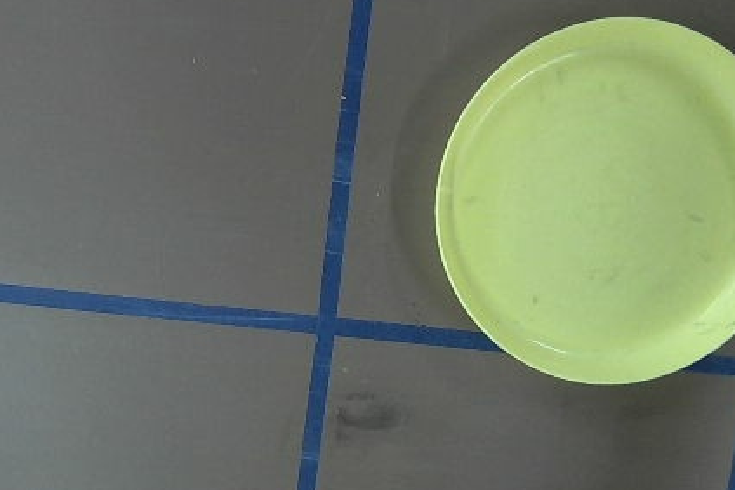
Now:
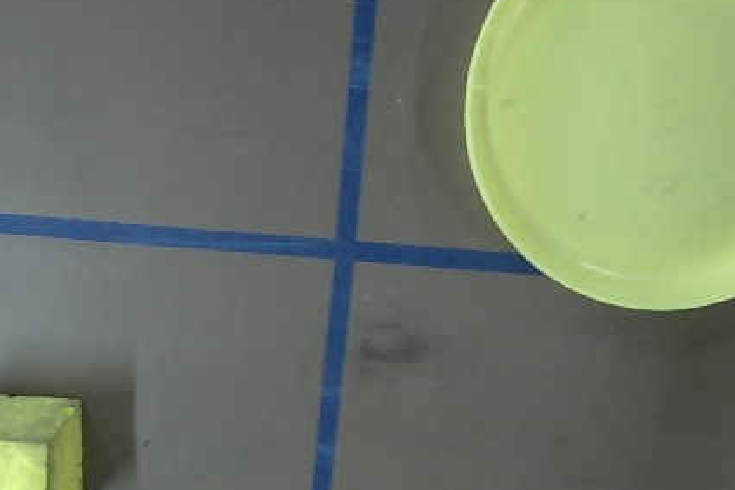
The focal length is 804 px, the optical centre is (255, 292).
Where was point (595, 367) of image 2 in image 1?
[548, 436]
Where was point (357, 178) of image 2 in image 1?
[338, 261]
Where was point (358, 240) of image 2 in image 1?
[338, 317]
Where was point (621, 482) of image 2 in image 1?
out of view
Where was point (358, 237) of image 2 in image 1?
[338, 314]
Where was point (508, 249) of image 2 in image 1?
[471, 328]
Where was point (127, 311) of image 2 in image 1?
[125, 378]
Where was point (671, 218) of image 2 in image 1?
[612, 304]
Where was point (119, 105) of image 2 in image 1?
[126, 191]
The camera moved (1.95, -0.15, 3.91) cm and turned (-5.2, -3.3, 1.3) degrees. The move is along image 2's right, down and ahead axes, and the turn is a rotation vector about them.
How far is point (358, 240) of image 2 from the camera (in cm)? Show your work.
Match in image 1: (338, 317)
Lens distortion: small
Corrected for the turn = (338, 317) rotated by (5.2, 3.3, -1.3) degrees = (385, 241)
Disparity in x = 385 - 358 = 27 px
Pixels from centre = 385 - 255 = 130 px
Depth = (focal length · move right - pixels from centre · move ahead) / disparity = (804 · 1.95 - 130 · 3.91) / 27 = (1567.8 - 508.3) / 27 = 1059.5 / 27 = 39.2 cm
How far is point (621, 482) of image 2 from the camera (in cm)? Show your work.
Match in image 1: out of view, so can't triangulate
Estimated depth ≈ 40.8 cm
